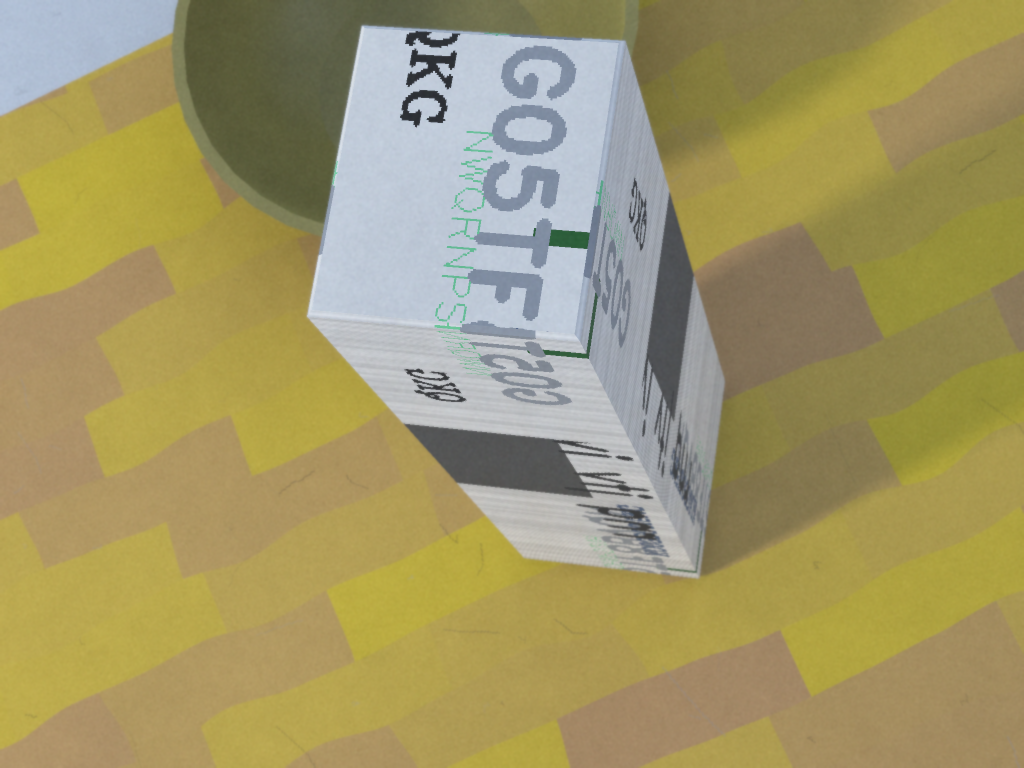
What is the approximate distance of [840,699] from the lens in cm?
42.1

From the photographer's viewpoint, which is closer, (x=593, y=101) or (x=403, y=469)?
(x=593, y=101)

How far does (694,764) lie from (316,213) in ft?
0.494

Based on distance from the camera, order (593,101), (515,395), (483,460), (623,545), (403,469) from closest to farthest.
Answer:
(593,101) → (515,395) → (483,460) → (623,545) → (403,469)

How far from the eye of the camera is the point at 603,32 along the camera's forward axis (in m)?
0.456

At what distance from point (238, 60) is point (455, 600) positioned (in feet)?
0.458

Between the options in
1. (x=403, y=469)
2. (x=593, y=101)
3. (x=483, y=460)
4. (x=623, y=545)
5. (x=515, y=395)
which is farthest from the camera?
(x=403, y=469)

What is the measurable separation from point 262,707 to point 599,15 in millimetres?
177

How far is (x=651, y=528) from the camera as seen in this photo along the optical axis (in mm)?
388

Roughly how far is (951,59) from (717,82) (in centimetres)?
5.4

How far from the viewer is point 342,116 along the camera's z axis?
478 mm

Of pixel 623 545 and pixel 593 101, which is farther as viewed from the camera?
pixel 623 545

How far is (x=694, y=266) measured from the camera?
1.493 ft

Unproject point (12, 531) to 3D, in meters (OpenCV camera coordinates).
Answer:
(-0.119, 0.035, 0.468)

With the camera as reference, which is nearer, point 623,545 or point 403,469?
point 623,545

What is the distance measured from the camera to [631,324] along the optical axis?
0.311m

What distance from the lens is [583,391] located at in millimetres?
296

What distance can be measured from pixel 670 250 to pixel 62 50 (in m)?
0.223

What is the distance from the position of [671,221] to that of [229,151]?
0.481ft

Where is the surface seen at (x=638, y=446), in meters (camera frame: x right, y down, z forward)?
(0.021, 0.010, 0.330)

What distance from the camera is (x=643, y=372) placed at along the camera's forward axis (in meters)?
0.328

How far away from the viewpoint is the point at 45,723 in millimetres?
453

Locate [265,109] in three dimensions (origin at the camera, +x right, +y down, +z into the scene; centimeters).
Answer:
(-5.9, -6.6, 47.2)
